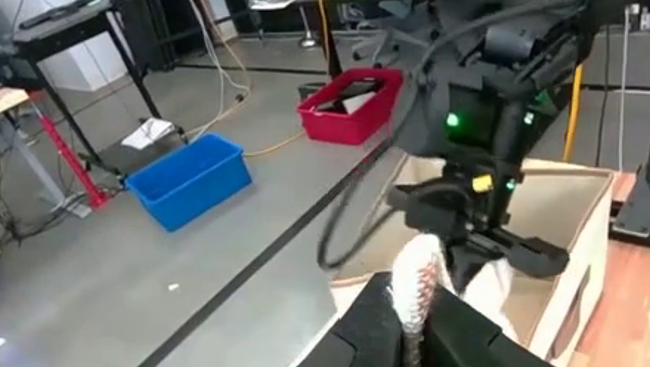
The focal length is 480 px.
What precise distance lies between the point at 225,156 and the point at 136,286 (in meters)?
0.881

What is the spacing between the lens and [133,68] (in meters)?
3.345

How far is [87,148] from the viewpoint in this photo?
10.549ft

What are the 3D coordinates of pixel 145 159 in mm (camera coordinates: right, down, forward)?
(-1165, -154, 3171)

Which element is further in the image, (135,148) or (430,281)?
(135,148)

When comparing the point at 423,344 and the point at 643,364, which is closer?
the point at 423,344

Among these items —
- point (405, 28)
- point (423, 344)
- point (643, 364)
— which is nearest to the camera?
point (423, 344)

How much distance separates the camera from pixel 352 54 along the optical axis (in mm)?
3571

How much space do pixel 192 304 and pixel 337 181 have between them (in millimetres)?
959

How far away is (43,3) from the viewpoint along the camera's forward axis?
3047 mm

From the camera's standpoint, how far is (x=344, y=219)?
2224 millimetres

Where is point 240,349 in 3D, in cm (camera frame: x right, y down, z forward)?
(-31.5, 61.8, 174.7)

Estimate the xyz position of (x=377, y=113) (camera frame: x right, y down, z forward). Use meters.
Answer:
(0.307, -0.403, 2.801)

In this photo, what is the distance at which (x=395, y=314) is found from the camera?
0.082 metres

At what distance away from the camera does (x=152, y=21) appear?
15.647ft

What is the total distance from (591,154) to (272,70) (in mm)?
2815

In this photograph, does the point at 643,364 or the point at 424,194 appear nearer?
the point at 424,194

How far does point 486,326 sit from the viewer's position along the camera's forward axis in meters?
0.075

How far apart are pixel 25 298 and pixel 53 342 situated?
489mm

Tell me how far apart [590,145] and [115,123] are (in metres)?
3.329

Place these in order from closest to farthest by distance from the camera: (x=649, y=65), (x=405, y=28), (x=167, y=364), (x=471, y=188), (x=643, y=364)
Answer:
(x=471, y=188)
(x=643, y=364)
(x=167, y=364)
(x=649, y=65)
(x=405, y=28)

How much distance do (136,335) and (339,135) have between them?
149.8cm

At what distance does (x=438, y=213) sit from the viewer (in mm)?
402
